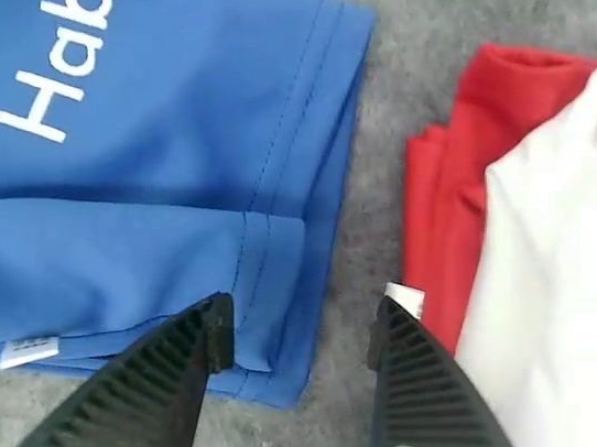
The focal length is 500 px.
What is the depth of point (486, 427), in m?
0.084
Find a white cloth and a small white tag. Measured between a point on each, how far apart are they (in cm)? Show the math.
White cloth: at (533, 351), depth ≈ 11.3 cm
Small white tag: at (19, 351), depth ≈ 13.5 cm
Difference in the image plane ≈ 12.7 cm
Depth difference = 13.5 − 11.3 = 2.2 cm
Straight-line distance = √(difference in the image plane² + depth difference²) = √(12.7² + 2.2²) = 12.9 cm
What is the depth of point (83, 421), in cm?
8.4
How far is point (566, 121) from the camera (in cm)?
12.6
